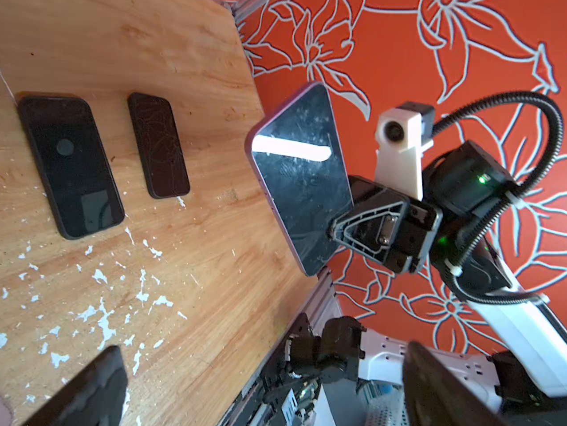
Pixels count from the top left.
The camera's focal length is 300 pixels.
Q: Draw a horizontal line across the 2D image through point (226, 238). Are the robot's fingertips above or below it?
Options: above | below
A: below
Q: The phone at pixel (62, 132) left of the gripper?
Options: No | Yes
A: Yes
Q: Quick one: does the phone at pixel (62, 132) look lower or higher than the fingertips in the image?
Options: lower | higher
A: higher
